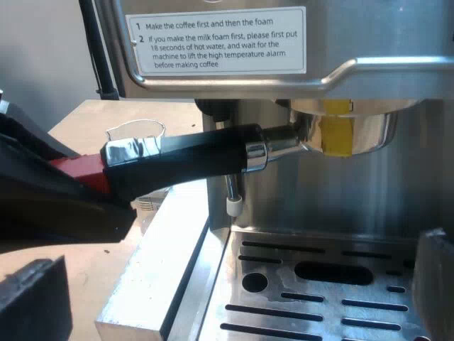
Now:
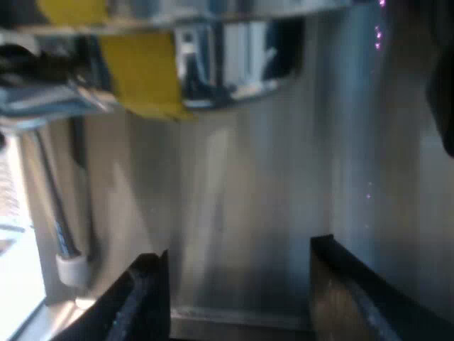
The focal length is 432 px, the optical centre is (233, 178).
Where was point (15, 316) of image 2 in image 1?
[193, 235]
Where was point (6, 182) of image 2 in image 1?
hidden
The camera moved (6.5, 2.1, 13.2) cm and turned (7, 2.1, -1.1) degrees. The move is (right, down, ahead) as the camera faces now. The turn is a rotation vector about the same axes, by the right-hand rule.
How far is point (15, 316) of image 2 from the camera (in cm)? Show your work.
Match in image 1: (193, 235)
Lens distortion: small
With the camera's turn undone = (193, 235) rotated by (-7, -2.1, 1.1) degrees = (174, 289)
Parallax in x = 174 - 15 = 159 px
Pixels from centre = 174 - 233 = -59 px
Depth = (focal length * move right - pixels from centre * move ahead) / parallax = (432 * 6.5 - (-59) * 13.2) / 159 = (2808 - (-778.8)) / 159 = 3586.8 / 159 = 22.6 cm
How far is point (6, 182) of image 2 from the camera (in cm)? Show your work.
Match in image 1: hidden, so can't triangulate
Depth by eye: about 28.0 cm
